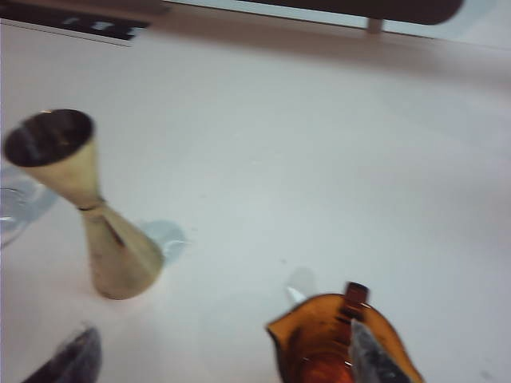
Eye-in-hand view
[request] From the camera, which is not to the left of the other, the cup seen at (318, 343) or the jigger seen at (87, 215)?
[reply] the cup
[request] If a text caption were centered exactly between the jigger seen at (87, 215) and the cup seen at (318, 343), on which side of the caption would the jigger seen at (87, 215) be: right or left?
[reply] left
